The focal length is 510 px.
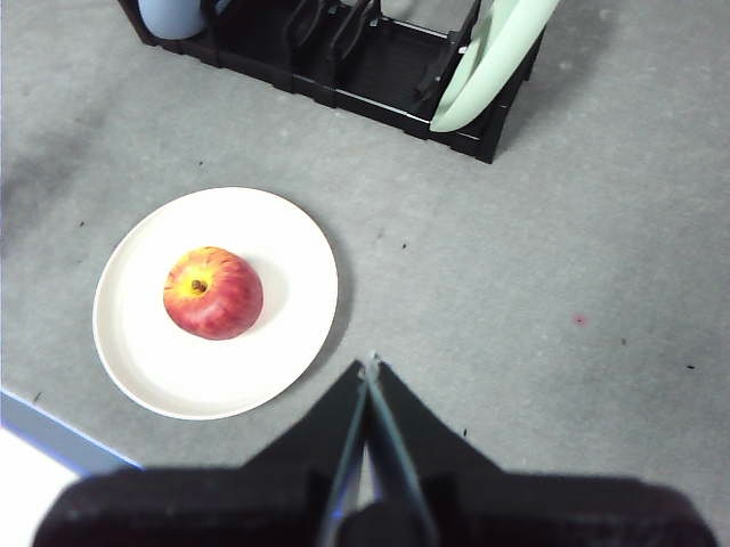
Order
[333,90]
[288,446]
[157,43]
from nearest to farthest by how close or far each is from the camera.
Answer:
[288,446]
[333,90]
[157,43]

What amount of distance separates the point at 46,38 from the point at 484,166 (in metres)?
0.509

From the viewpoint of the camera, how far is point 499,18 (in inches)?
13.71

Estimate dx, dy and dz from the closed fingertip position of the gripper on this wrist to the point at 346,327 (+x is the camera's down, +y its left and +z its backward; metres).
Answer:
(0.022, 0.024, -0.305)

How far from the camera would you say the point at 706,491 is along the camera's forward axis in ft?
1.238

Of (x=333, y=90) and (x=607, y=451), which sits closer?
(x=607, y=451)

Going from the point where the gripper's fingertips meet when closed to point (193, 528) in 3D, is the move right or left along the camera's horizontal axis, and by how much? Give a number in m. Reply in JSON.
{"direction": "left", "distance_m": 0.018}

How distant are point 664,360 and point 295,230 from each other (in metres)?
0.324

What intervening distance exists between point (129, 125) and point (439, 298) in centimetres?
36.1

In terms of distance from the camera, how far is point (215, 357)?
0.425 m

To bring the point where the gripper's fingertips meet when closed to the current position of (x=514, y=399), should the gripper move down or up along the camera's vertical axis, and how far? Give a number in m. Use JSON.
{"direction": "down", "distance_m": 0.076}

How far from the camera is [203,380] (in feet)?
1.369

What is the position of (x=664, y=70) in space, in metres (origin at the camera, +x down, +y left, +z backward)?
(-0.203, -0.292, -0.519)

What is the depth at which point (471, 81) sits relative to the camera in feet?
1.203

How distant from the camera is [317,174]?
1.628 feet

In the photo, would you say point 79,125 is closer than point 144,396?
No

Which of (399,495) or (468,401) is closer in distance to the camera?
(399,495)

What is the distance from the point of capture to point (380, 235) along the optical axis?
1.538 feet

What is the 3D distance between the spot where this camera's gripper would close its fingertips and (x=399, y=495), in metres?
0.048

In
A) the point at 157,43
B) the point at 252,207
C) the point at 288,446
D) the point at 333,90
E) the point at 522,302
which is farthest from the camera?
the point at 157,43

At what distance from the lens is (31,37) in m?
0.580

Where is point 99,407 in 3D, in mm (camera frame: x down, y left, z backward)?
(111, 224, -422)

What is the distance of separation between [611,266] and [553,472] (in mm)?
181

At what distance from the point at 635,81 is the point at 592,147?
0.093m

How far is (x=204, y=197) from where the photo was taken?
46.5cm

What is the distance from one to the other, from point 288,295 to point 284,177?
0.124 m

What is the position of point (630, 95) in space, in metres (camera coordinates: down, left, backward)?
(-0.175, -0.253, -0.510)
